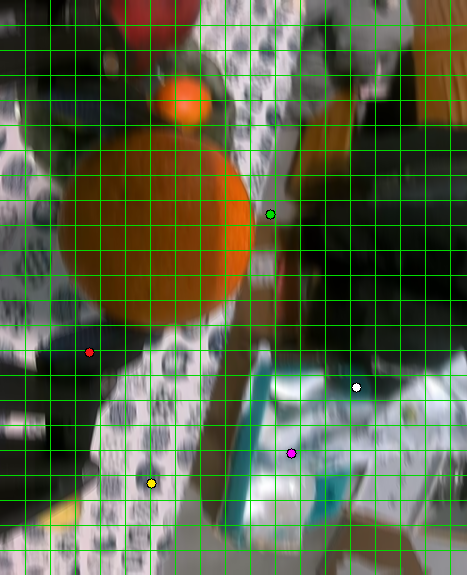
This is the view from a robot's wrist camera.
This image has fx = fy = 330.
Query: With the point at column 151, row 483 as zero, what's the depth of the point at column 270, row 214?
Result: roughly 574 mm
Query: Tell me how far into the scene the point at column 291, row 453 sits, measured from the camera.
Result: roughly 494 mm
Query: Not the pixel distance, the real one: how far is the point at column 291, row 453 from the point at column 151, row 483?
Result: roughly 256 mm
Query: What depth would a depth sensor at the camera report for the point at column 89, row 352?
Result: roughly 73 mm
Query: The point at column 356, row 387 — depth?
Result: roughly 583 mm
